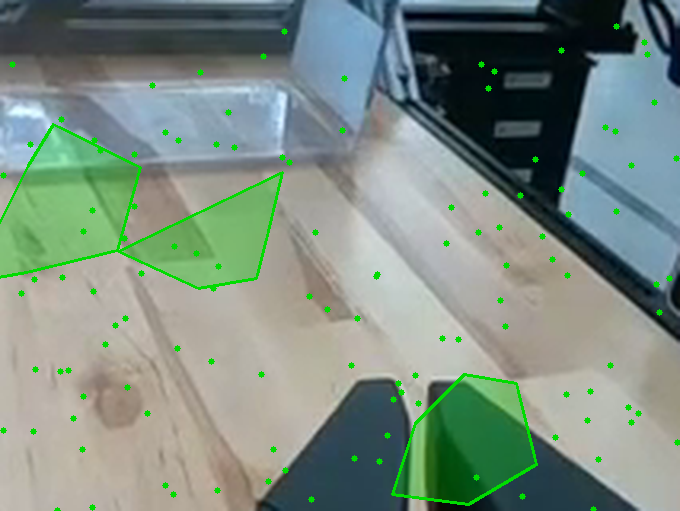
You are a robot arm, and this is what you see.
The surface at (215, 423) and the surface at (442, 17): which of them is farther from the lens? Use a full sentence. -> For the surface at (215, 423) versus the surface at (442, 17), the deeper object is the surface at (442, 17).
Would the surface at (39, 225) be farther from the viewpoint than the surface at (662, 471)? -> Yes.
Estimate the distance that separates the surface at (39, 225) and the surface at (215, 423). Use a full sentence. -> A straight line from the surface at (39, 225) to the surface at (215, 423) would be 6.7 in long.
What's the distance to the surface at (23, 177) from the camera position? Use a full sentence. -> From where the picture was taken, the surface at (23, 177) is about 21.3 in away.
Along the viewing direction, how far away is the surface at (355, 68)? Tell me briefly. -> The surface at (355, 68) sits 24.2 in from the camera.
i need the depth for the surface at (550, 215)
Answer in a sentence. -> The distance from the camera to the surface at (550, 215) comes out to 22.8 in.
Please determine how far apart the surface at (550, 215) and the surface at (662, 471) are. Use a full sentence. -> The straight-line distance between the surface at (550, 215) and the surface at (662, 471) is 8.7 in.
